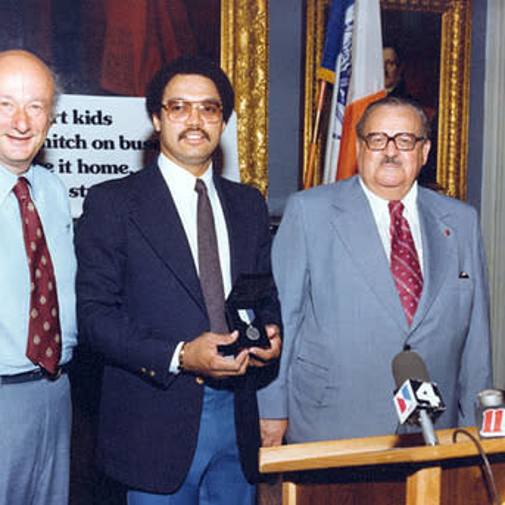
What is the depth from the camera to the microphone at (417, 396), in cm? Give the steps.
Opposite edges: (401, 350), (433, 445)
Real size across the line of sight ≈ 18.0 cm
Size in the image = √((433 - 401)² + (445 - 350)²) = 100 px
Focal length ≈ 730 px
Depth = focal length × real size / size in the image = 730 × 18.0 / 100 = 131.4 cm
